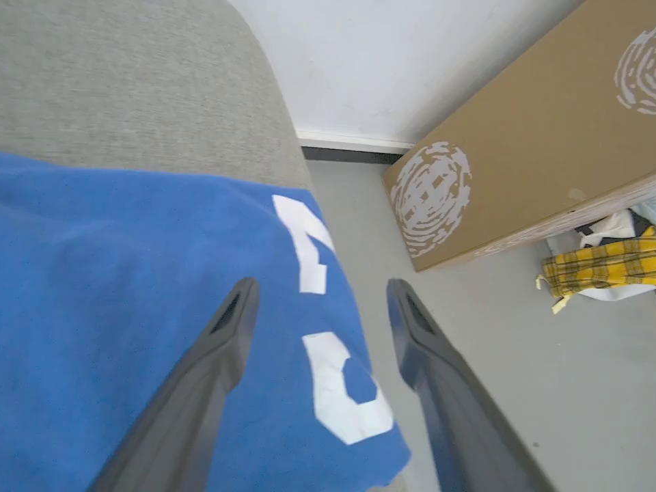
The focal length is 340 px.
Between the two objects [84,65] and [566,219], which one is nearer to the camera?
[84,65]

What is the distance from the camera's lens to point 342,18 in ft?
1.357

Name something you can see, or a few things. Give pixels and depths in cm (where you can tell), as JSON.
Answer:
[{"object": "cardboard box", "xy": [572, 130], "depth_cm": 44.0}, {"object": "garment", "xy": [92, 308]}]

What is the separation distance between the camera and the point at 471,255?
0.656 meters

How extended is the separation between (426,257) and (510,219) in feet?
0.633

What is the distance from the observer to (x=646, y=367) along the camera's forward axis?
1014 millimetres

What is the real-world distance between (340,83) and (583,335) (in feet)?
3.095

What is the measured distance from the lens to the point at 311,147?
0.663 metres

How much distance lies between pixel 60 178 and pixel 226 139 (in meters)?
0.094

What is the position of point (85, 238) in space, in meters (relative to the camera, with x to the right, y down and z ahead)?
(-0.095, -0.003, 0.128)

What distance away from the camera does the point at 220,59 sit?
233 mm

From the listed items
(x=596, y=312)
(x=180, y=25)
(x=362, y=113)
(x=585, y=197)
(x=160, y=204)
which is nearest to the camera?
(x=160, y=204)

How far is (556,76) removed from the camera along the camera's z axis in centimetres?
44.6

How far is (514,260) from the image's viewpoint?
899mm

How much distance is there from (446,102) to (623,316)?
3.175 ft

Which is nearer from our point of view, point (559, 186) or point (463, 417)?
point (463, 417)

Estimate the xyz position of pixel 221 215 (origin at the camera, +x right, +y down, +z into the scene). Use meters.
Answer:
(-0.053, -0.015, 0.167)

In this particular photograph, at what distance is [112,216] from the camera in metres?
0.141
